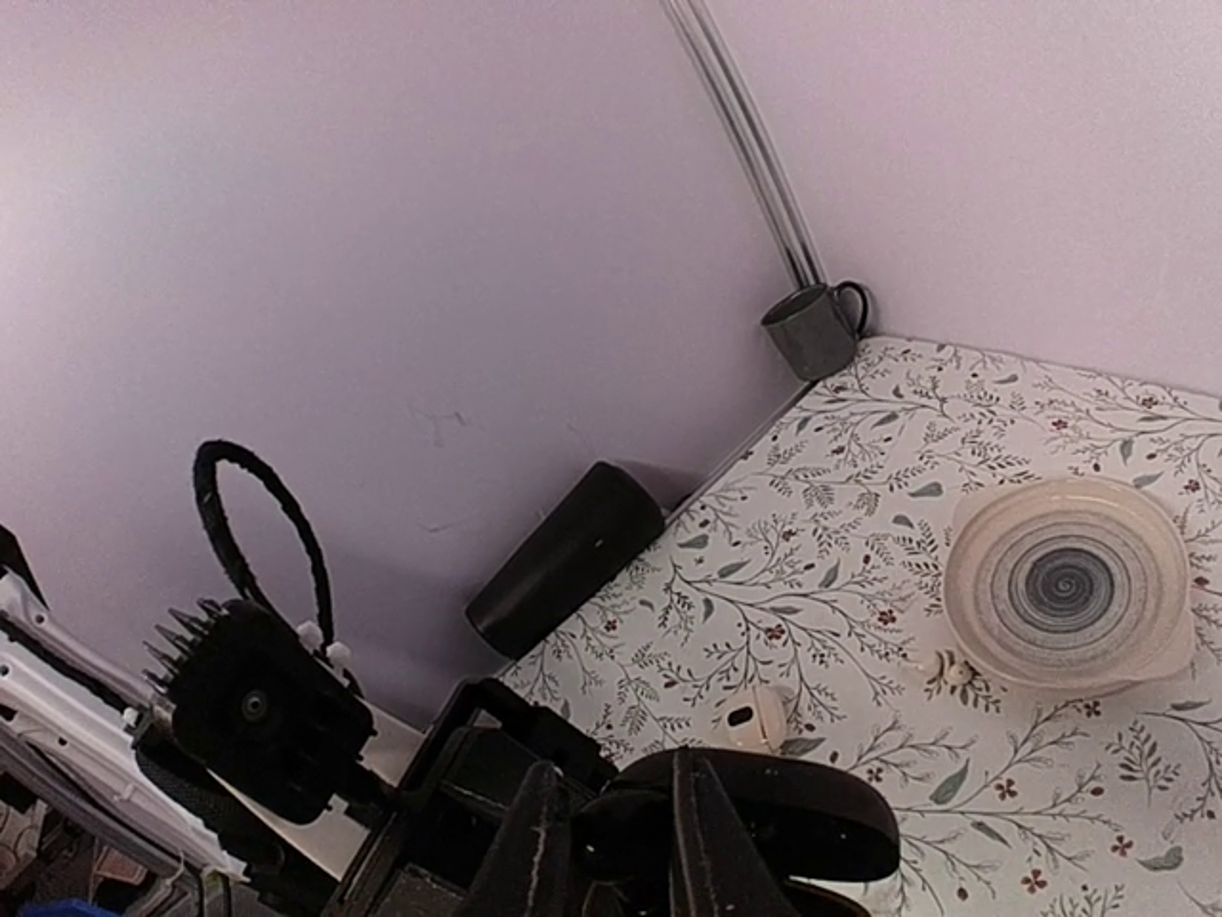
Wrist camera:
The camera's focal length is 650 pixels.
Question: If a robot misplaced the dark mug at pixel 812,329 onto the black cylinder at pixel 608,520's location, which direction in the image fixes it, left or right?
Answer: Right

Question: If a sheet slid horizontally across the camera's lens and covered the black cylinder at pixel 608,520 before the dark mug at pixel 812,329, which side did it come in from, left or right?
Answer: Left

